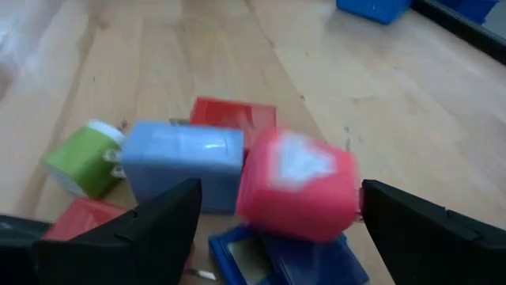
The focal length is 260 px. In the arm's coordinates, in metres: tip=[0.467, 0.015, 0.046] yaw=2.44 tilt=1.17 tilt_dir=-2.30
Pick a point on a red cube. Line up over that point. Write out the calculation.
Red cube: at (296, 194)
Where the gripper would land: (278, 187)
Gap right in the picture ≈ 0.003 m
Gap up in the picture ≈ -0.014 m
Picture right, in the arm's axes = (cos(yaw), sin(yaw)) = (cos(2.44), sin(2.44)) = (-0.764, 0.645)
Picture up, in the arm's axes = (-sin(yaw), cos(yaw)) = (-0.645, -0.764)
Move = gap right · picture right + gap up · picture up = 0.003 · (-0.764, 0.645) + (-0.014) · (-0.645, -0.764) = (0.007, 0.013) m
Goal = tip + move = (0.467, 0.015) + (0.007, 0.013) = (0.474, 0.028) m
Length of the move = √(0.007² + 0.013²) = 0.015 m
Lined up already (within 0.02 m)? 0.015 < 0.02, so yes
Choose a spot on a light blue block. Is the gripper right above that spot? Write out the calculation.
Light blue block: at (183, 161)
Where the gripper would land: (278, 187)
Gap right in the picture ≈ -0.042 m
Gap up in the picture ≈ 0.013 m
Picture right, in the arm's axes = (cos(yaw), sin(yaw)) = (cos(2.44), sin(2.44)) = (-0.764, 0.645)
Picture up, in the arm's axes = (-sin(yaw), cos(yaw)) = (-0.645, -0.764)
Move = gap right · picture right + gap up · picture up = -0.042 · (-0.764, 0.645) + 0.013 · (-0.645, -0.764) = (0.024, -0.037) m
Goal = tip + move = (0.467, 0.015) + (0.024, -0.037) = (0.491, -0.022) m
Length of the move = √(0.024² + (-0.037)²) = 0.044 m
Lined up (within 0.02 m)? 0.044 ≥ 0.02, so no
